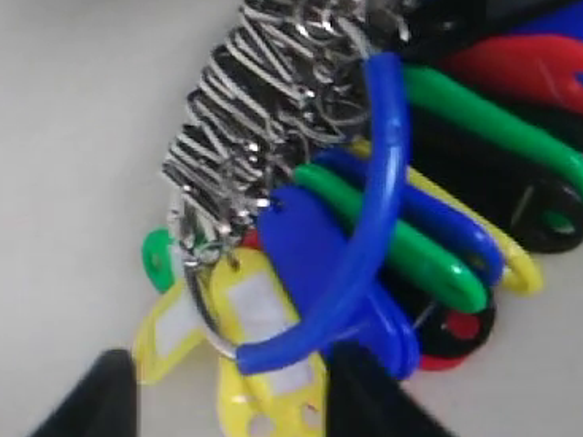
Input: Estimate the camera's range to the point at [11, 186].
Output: The z-distance from the camera to the point at [11, 186] is 28.8 cm.
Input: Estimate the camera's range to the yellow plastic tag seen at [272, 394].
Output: The z-distance from the camera to the yellow plastic tag seen at [272, 394] is 18.6 cm.
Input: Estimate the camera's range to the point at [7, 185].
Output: The z-distance from the camera to the point at [7, 185] is 29.0 cm.
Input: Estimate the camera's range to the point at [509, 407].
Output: The z-distance from the camera to the point at [509, 407] is 17.2 cm.
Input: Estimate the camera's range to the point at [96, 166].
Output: The z-distance from the camera to the point at [96, 166] is 25.6 cm.
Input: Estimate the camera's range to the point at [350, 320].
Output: The z-distance from the camera to the point at [350, 320] is 17.0 cm.
